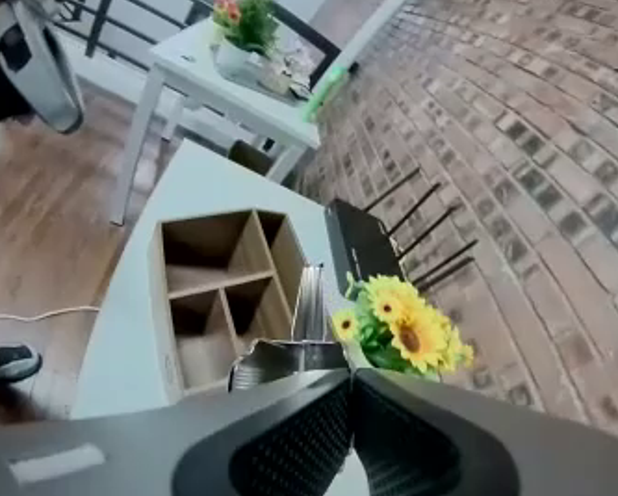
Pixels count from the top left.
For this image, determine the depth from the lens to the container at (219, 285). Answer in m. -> around 0.291 m
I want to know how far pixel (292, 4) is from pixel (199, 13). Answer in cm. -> around 364.3 cm
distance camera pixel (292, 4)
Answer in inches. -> around 153.3 in
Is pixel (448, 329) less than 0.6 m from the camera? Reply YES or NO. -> YES
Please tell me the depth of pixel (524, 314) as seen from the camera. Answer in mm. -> around 417 mm
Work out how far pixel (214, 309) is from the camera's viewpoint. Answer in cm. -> around 29.5 cm
